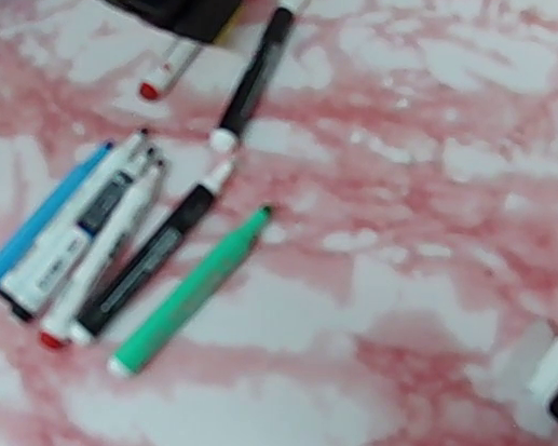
[INFO] camera proximity the spot at x=407, y=429 vs the spot at x=448, y=65: The spot at x=407, y=429
[INFO] the spot at x=18, y=296 depth estimate: 40 cm
[INFO] depth at the spot at x=222, y=179: 41 cm
